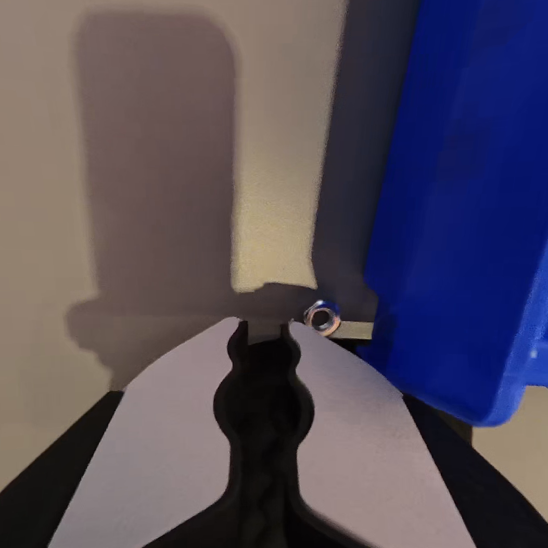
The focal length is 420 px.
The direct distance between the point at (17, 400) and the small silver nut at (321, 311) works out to 12.3 centimeters.
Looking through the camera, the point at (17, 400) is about 15.4 centimeters away.
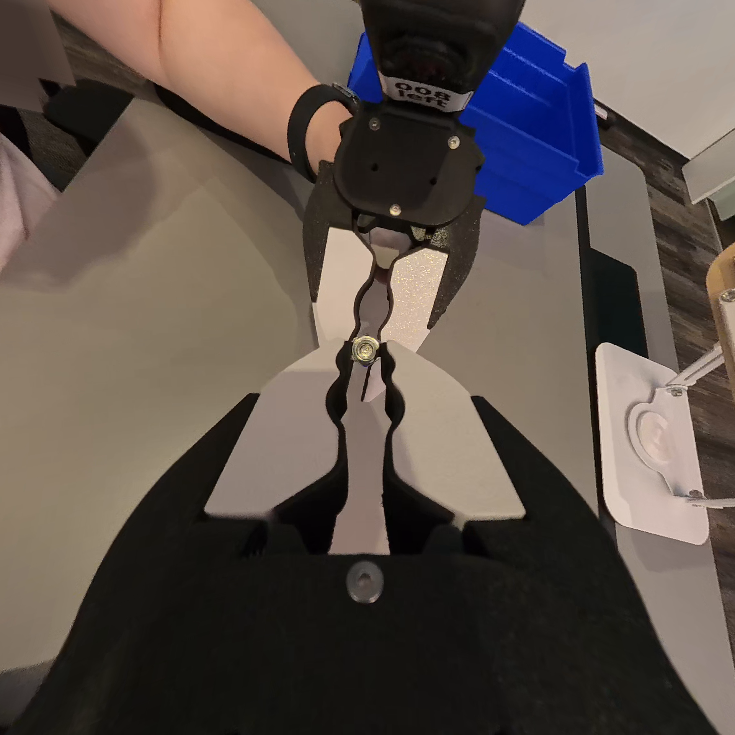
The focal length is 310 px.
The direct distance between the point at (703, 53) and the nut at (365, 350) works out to 341.1 centimeters.
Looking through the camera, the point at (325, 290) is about 16.7 centimeters away.
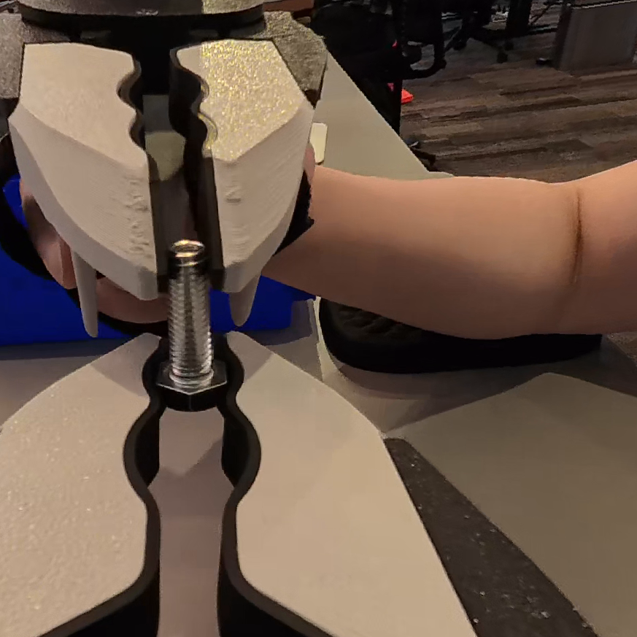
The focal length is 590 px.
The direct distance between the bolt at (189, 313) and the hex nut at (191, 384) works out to 1.4 centimeters.
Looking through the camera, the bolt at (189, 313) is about 10.1 centimeters away.
